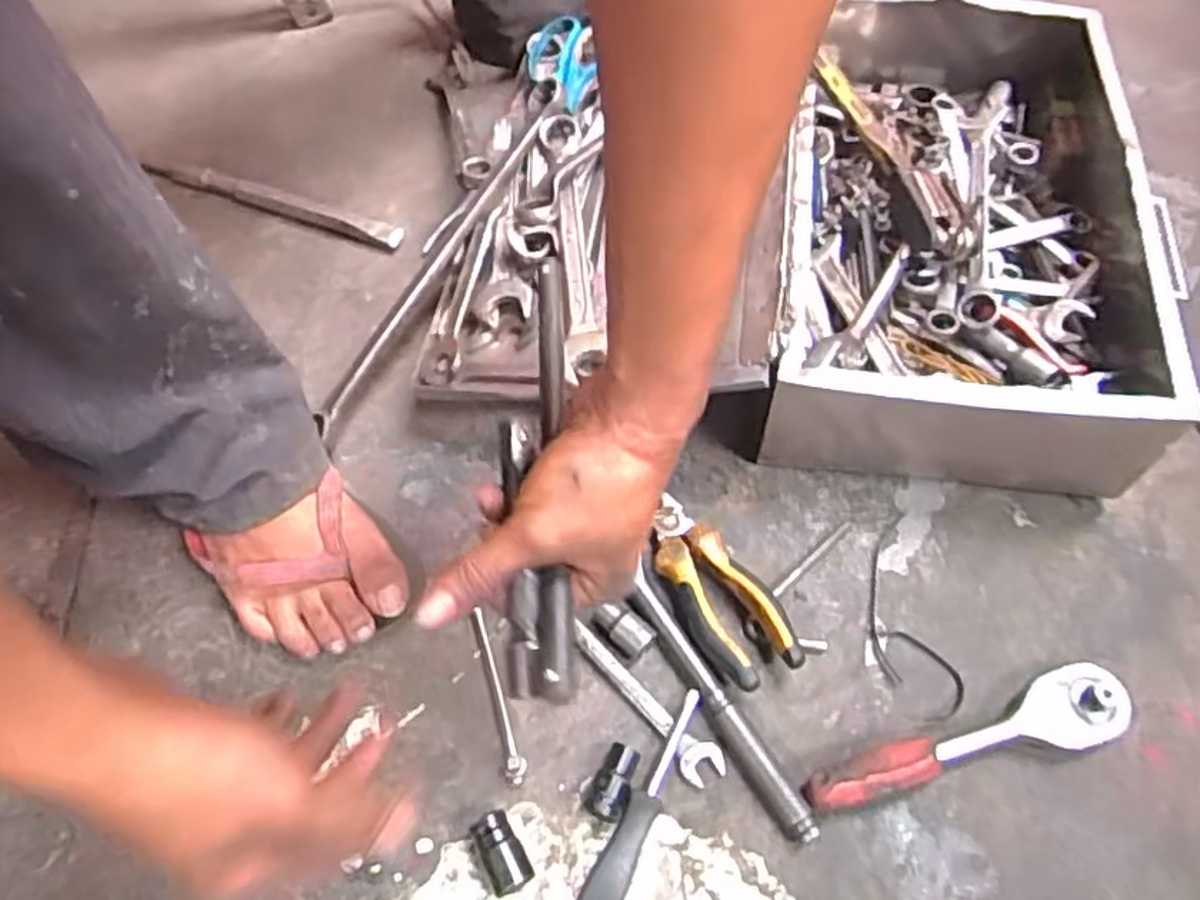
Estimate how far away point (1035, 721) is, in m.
0.489
